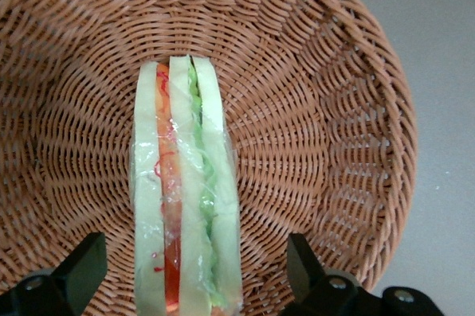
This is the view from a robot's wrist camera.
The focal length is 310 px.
from the fingertips, is the sandwich near (184, 209) under 2 centimetres away
Answer: no
